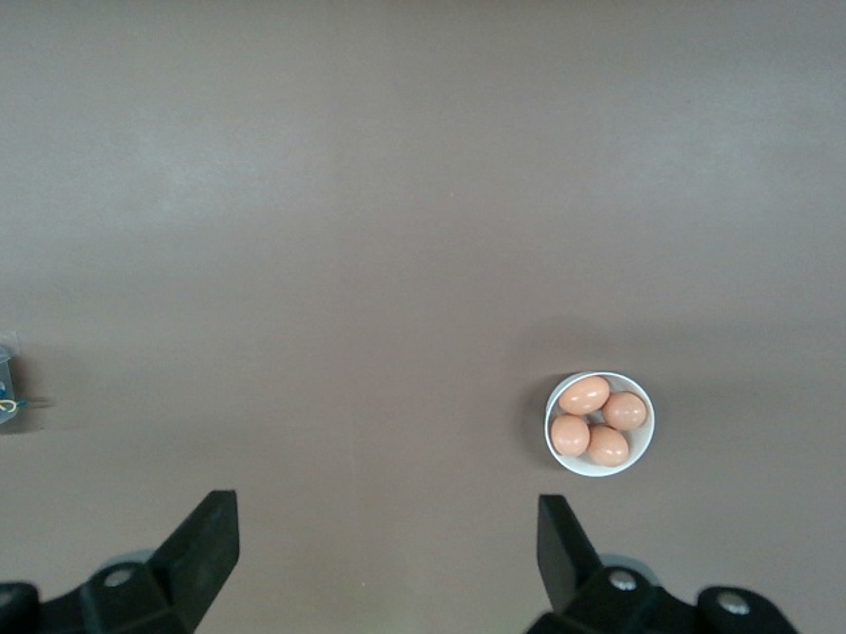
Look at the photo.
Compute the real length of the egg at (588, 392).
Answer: 5.9 centimeters.
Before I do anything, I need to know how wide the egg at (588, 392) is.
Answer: 3.6 centimeters.
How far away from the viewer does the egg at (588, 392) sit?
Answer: 55.0 centimeters.
